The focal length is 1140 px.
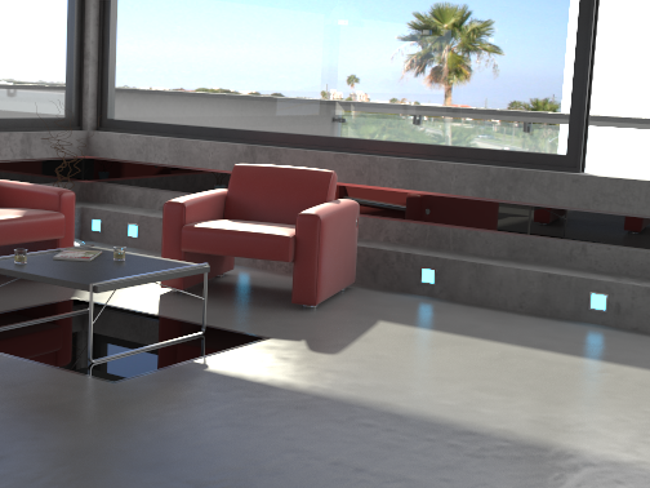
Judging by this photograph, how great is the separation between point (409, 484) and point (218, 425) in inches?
39.6

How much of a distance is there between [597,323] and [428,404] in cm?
260

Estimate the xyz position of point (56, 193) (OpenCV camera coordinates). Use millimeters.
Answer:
(-1964, -373, 8230)

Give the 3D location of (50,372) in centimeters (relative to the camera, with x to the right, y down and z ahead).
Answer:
(-141, 66, 582)

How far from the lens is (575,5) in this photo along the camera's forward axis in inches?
330

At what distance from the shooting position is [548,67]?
852 cm

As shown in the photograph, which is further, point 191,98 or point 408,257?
point 191,98

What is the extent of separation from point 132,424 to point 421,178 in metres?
4.38

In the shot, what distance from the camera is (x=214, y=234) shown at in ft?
25.6

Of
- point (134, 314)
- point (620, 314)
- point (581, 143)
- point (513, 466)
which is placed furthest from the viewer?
point (581, 143)

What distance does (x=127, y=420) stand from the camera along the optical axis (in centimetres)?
512

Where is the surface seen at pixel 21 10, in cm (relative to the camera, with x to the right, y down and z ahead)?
(-270, -207, 998)

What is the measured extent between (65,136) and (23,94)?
1.83 ft

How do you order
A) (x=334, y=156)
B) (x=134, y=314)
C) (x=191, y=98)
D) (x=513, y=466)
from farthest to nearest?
1. (x=191, y=98)
2. (x=334, y=156)
3. (x=134, y=314)
4. (x=513, y=466)

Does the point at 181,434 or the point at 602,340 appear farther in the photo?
the point at 602,340

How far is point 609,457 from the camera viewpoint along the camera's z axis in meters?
5.07

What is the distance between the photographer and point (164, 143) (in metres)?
10.2

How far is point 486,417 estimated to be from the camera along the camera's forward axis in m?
5.54

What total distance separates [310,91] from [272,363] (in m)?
3.83

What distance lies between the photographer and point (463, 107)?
8.89 m

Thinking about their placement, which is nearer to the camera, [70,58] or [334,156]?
[334,156]

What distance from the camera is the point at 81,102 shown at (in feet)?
35.0

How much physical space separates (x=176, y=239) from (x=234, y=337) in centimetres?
135
